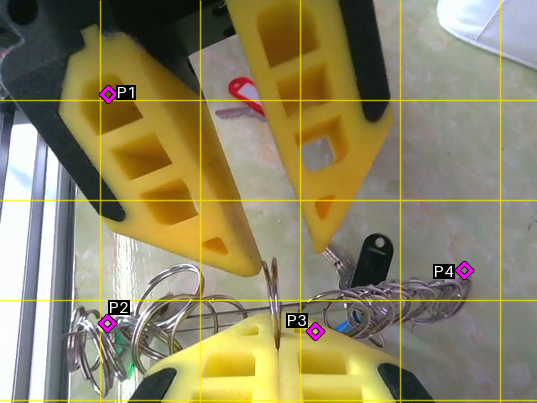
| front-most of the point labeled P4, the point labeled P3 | point labeled P3 |
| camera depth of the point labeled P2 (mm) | 209 |
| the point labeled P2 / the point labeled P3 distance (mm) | 182 |
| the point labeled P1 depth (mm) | 68 |
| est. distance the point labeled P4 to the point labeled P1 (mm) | 245 |
